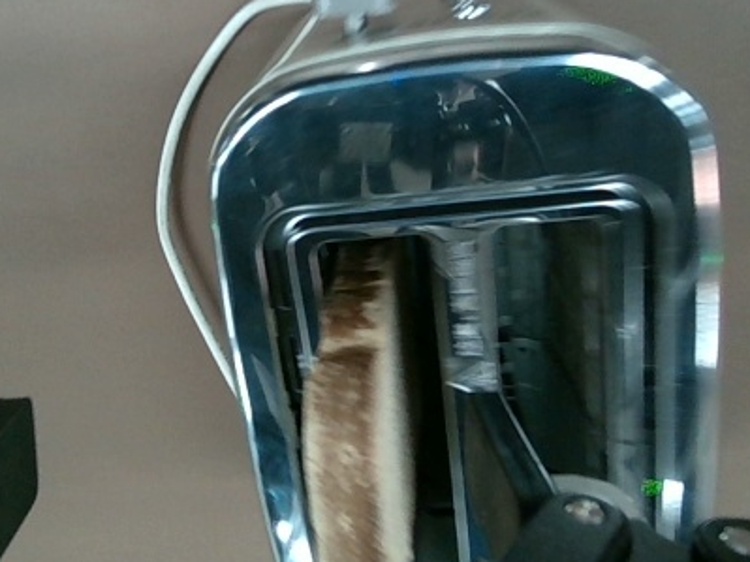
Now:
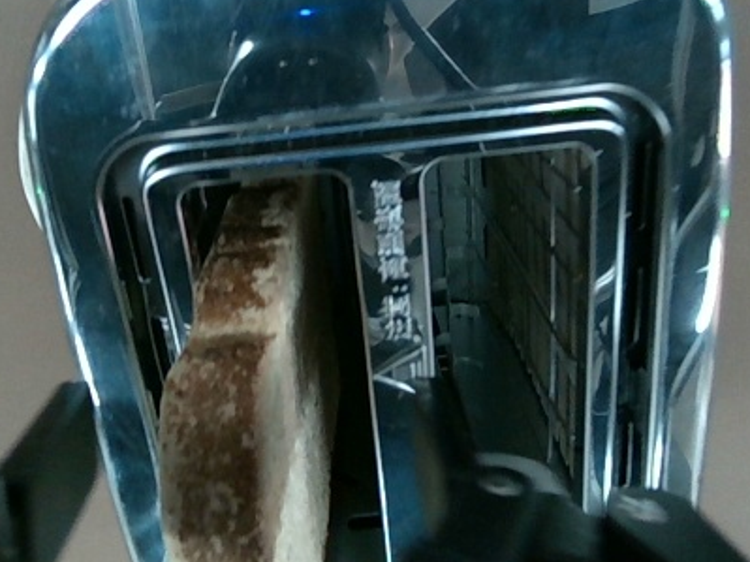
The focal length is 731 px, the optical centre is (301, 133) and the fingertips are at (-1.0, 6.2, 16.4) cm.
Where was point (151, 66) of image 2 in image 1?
[297, 162]
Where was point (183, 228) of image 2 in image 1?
[317, 271]
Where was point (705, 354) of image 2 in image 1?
[704, 375]
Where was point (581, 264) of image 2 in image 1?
[609, 305]
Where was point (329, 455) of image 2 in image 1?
[416, 434]
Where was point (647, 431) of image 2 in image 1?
[661, 434]
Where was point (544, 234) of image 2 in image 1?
[583, 281]
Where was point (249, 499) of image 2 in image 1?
[364, 455]
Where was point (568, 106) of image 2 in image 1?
[593, 189]
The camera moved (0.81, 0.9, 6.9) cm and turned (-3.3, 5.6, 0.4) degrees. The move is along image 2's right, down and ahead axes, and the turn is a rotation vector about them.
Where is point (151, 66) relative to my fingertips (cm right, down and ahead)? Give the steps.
Same point in image 1: (297, 162)
Lens distortion: small
Corrected for the turn = (297, 162) rotated by (3.3, -5.6, -0.4) degrees = (225, 120)
Parallax in x = 225 − 151 = 74 px
Pixels from centre = 225 − 301 = -76 px
Depth = (focal length × move right − pixels from centre × move ahead) ÷ parallax = (731 × 0.81 − (-76) × 6.9) ÷ 74 = (592.11 − (-524.4)) ÷ 74 = 1116.51 ÷ 74 = 15.1 cm
Right of the camera = (x − centre x) × depth ÷ focal length = (151 − 301) × 15.1 ÷ 731 = -3.1 cm
Down from the camera = (y − centre y) × depth ÷ focal length = (66 − 133) × 15.1 ÷ 731 = -1.4 cm
From the fingertips = (right, down, depth) − fingertips = (-3.1, -1.4, 15.1) − (-1.0, 6.2, 16.4) = (-2.1, -7.6, -1.3) cm
Is that point where the fingertips would close? no
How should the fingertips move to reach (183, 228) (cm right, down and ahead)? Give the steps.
Same point in image 1: (317, 271)
Lens distortion: small
Corrected for the turn = (317, 271) rotated by (3.3, -5.6, -0.4) degrees = (246, 228)
Parallax in x = 246 − 183 = 63 px
Pixels from centre = 246 − 301 = -55 px
Depth = (focal length × move right − pixels from centre × move ahead) ÷ parallax = (731 × 0.81 − (-55) × 6.9) ÷ 63 = (592.11 − (-379.5)) ÷ 63 = 971.61 ÷ 63 = 15.4 cm
Right of the camera = (x − centre x) × depth ÷ focal length = (183 − 301) × 15.4 ÷ 731 = -2.5 cm
Down from the camera = (y − centre y) × depth ÷ focal length = (228 − 133) × 15.4 ÷ 731 = 2.0 cm
From the fingertips = (right, down, depth) − fingertips = (-2.5, 2.0, 15.4) − (-1.0, 6.2, 16.4) = (-1.5, -4.2, -1.0) cm
Is that point where the fingertips would close? no
